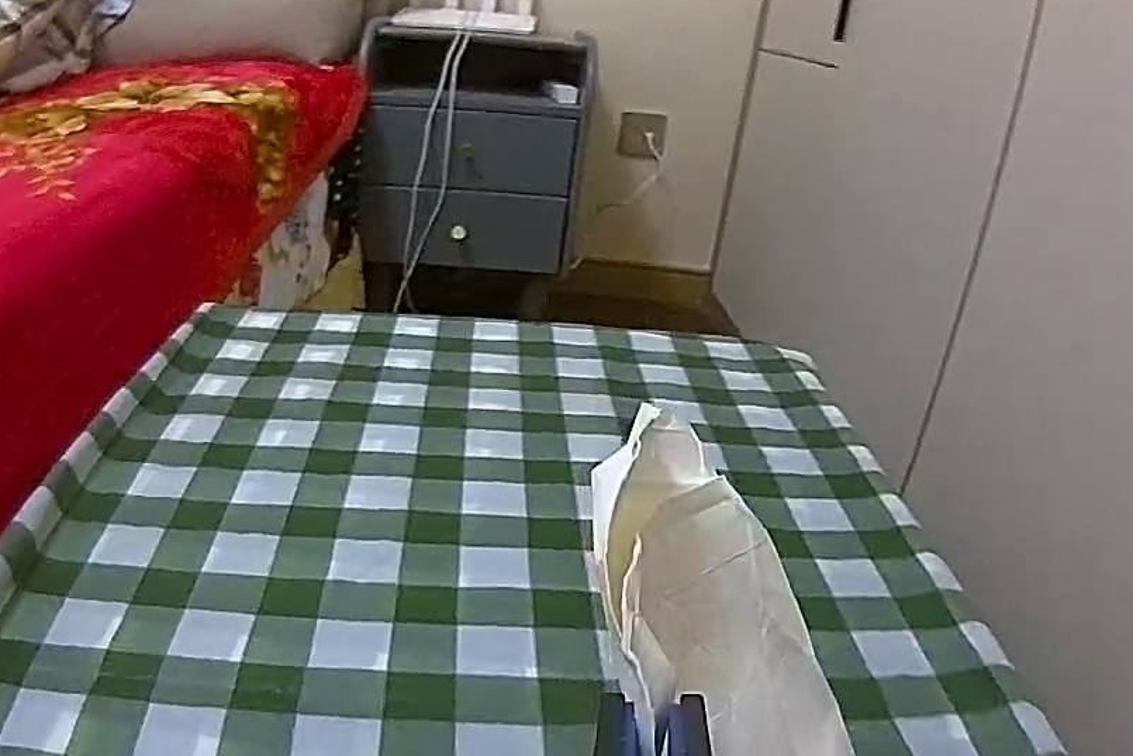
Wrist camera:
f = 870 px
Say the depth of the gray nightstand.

119.7 cm

